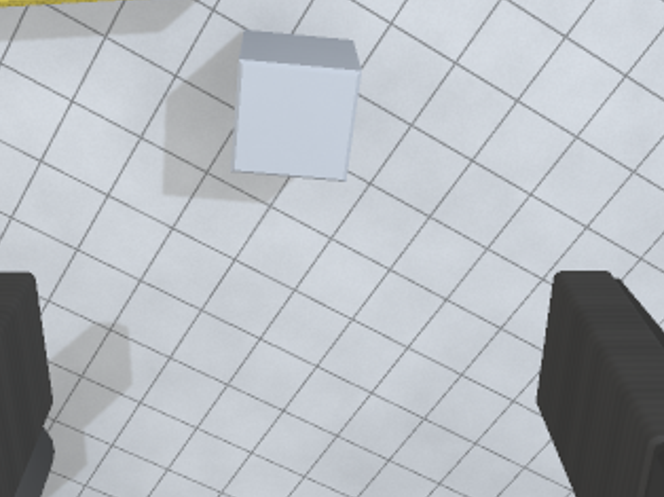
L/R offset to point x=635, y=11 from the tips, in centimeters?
right: 9.8
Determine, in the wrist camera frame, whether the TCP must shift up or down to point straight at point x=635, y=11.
up
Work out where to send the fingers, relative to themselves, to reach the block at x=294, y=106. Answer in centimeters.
right: 0.0, up: 0.5, forward: 9.8
